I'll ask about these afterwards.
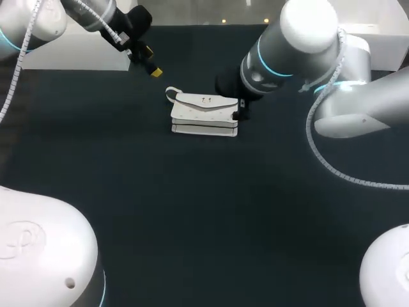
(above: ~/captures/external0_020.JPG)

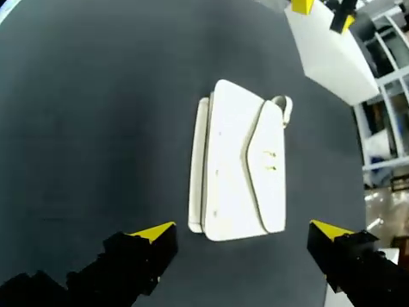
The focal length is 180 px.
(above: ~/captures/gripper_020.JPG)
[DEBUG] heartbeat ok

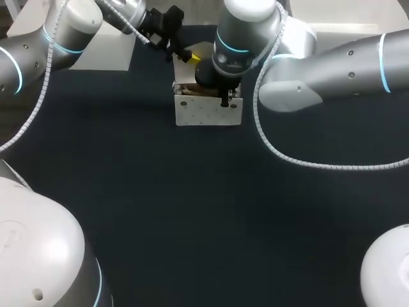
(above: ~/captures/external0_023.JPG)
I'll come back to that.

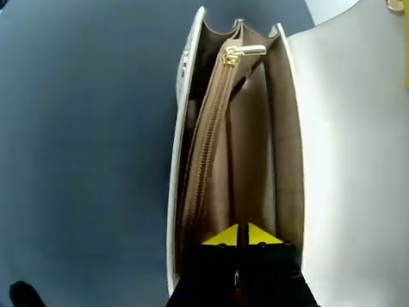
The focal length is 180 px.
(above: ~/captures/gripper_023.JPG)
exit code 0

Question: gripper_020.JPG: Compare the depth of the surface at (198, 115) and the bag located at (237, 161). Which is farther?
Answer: The surface at (198, 115), by depth.

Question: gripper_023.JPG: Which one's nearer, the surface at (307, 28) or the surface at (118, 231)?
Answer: The surface at (118, 231).

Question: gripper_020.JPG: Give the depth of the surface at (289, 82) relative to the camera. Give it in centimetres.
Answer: Around 39.0 cm.

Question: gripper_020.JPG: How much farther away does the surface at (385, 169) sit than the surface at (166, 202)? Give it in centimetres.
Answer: The surface at (385, 169) is farther by 124.2 cm.

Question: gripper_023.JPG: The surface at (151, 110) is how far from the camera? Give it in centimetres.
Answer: I'd say 18.7 cm.

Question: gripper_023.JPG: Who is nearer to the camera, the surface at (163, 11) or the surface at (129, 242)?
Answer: The surface at (129, 242), it seems.

